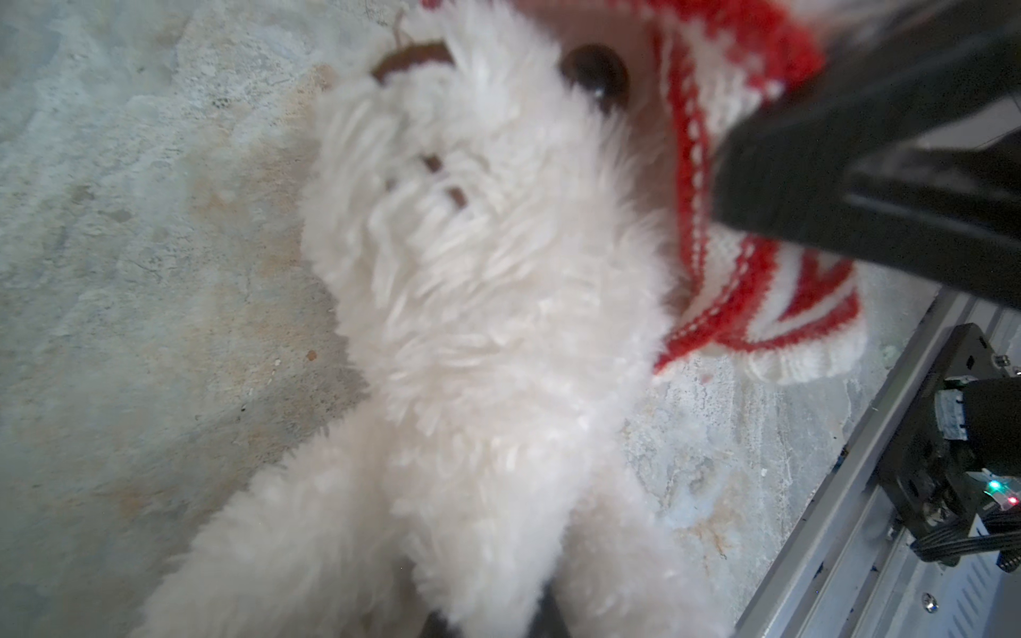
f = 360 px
Physically, the dark bead eye located at (x=593, y=67) is about 1.3 centimeters in length.
The distance from the camera to the dark bead eye located at (x=593, y=67) comes out to 6.4 centimeters.
